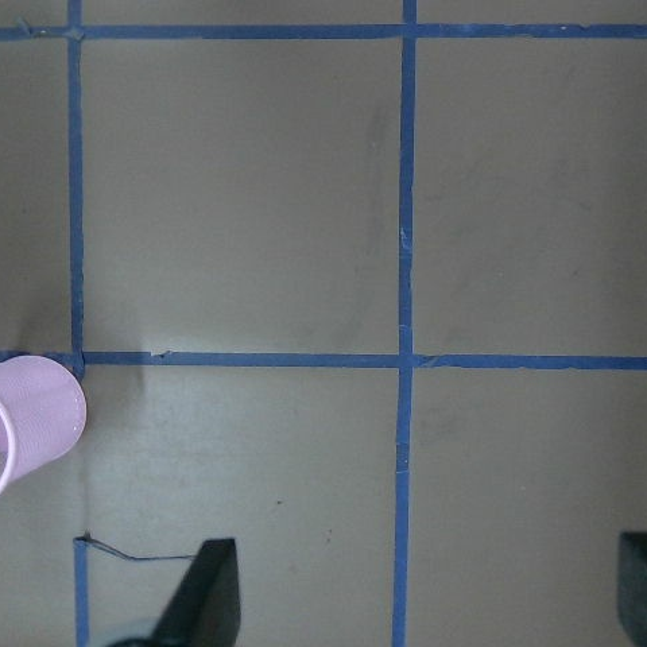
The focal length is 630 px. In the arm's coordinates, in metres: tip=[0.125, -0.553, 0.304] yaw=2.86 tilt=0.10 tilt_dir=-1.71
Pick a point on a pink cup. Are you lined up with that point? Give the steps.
Pink cup: pixel (16, 411)
Spot straight below the gripper: (401, 396)
Gap right in the picture ≈ -0.241 m
Gap up in the picture ≈ 0.005 m (measured in the arm's xy plane; from this camera angle, the point appears below the landing spot)
Picture right, in the arm's axes = (cos(yaw), sin(yaw)) = (cos(2.86), sin(2.86)) = (-0.961, 0.278)
Picture up, in the arm's axes = (-sin(yaw), cos(yaw)) = (-0.278, -0.961)
Move = gap right * picture right + gap up * picture up = -0.241 * (-0.961, 0.278) + 0.005 * (-0.278, -0.961) = (0.230, -0.072) m
New position = tip + move = (0.125, -0.553) + (0.230, -0.072) = (0.355, -0.625) m
Length of the move = sqrt(0.230^2 + (-0.072)^2) = 0.241 m
Lined up (within 0.02 m)? 0.241 >= 0.02, so no
